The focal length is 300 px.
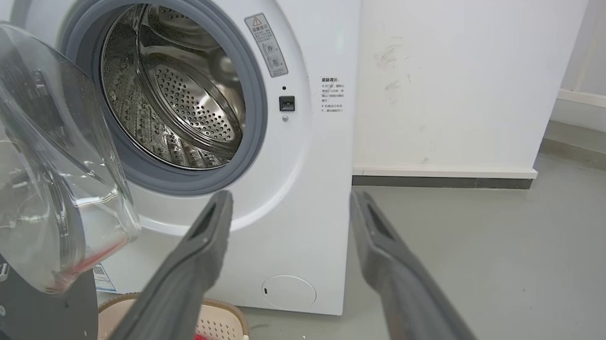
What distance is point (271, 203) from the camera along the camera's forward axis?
511 millimetres

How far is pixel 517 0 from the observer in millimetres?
836

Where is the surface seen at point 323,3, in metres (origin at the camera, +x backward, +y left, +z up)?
(-0.361, -0.024, 0.196)

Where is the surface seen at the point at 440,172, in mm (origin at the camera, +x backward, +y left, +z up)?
(-1085, -483, -10)

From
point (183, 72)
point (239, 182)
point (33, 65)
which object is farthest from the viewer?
point (183, 72)

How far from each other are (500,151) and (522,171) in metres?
0.118

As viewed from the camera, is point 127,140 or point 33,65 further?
point 127,140

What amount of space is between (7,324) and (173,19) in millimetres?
763

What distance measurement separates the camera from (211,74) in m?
0.805

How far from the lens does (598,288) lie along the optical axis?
0.705 m

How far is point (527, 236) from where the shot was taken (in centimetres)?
87.4

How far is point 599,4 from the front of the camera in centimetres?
107.5

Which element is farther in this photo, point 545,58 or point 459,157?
point 459,157

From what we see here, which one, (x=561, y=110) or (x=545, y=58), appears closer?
(x=545, y=58)

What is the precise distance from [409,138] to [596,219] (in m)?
0.607

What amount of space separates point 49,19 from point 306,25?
0.380 metres

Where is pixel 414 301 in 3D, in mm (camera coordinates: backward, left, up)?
(-72, -27, -32)

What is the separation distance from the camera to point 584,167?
120.6cm

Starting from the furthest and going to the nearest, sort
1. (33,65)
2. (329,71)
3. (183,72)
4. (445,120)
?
(445,120) > (183,72) > (329,71) > (33,65)

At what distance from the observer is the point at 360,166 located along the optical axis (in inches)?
43.58

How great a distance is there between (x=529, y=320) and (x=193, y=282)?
2.691 feet

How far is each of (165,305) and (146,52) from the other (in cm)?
89.5

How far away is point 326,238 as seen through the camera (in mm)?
529
